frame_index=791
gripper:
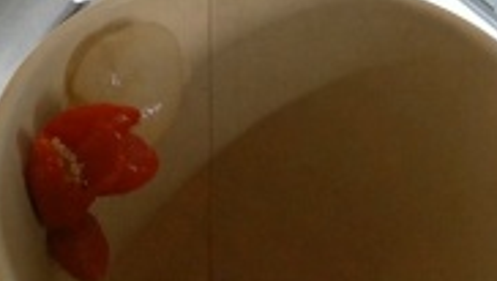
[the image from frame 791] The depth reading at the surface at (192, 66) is 11.2 centimeters.
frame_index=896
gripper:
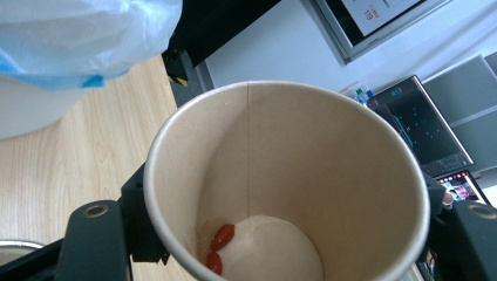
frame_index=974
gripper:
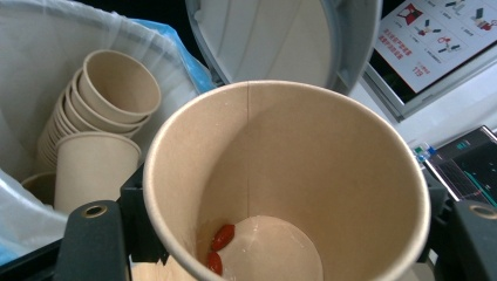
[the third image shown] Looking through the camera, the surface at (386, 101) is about 130.3 centimeters away.
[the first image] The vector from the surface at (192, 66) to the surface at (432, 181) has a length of 4.8 centimeters.
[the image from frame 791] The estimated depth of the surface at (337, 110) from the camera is 12.1 centimeters.
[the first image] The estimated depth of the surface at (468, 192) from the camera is 9.8 centimeters.
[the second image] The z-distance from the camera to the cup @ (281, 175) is 13.2 centimeters.
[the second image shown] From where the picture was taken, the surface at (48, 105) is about 26.8 centimeters away.
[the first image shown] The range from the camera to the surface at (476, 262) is 9.7 centimeters.
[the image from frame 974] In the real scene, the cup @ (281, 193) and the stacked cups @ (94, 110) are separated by 17.6 centimeters, point to point.
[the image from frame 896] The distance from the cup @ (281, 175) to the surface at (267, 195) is 1.8 centimeters.
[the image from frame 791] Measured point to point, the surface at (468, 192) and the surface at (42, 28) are 209.9 centimeters apart.
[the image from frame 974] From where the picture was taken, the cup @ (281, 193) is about 14.5 centimeters away.
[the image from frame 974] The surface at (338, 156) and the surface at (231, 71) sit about 18.3 centimeters from each other.
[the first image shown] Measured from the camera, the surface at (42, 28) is 201.4 centimeters away.
